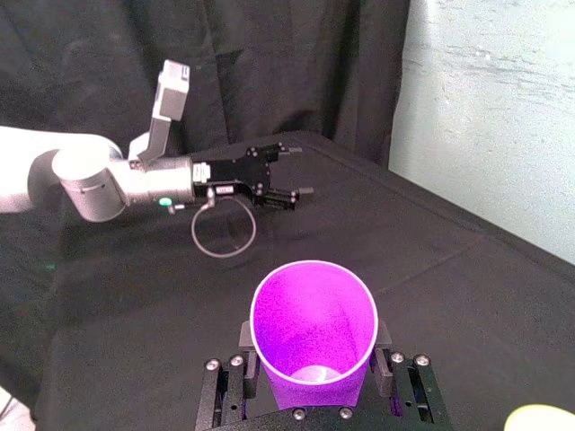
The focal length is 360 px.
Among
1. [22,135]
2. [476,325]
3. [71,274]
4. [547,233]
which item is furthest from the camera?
[547,233]

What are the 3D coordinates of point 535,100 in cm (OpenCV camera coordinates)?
(47.0, -23.3, 67.4)

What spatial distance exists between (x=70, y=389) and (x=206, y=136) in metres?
0.658

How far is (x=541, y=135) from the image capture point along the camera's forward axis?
0.681 m

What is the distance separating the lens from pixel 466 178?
867 millimetres

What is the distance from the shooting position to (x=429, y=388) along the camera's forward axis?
141 millimetres

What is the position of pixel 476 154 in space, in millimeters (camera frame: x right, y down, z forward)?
(435, -155, 823)

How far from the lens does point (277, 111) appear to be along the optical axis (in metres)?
0.894

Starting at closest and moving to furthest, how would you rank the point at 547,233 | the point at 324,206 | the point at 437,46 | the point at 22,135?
the point at 22,135 → the point at 324,206 → the point at 547,233 → the point at 437,46

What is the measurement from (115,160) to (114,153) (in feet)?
0.068

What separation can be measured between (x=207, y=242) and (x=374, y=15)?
2.090 feet

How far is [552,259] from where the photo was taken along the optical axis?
1.501ft

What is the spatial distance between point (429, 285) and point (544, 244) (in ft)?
1.563

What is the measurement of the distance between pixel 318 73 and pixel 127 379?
0.760 m

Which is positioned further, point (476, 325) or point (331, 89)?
point (331, 89)

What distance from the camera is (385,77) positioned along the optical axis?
2.758 feet

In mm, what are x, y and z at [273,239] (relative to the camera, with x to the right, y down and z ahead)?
(-26, 27, 533)

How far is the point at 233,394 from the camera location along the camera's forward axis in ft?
0.465

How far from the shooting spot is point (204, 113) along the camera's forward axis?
2.805 feet

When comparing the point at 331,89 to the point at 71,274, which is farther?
the point at 331,89

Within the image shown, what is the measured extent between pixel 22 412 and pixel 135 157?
1063mm

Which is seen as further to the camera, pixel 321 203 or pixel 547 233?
pixel 547 233

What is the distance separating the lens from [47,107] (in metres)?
0.723
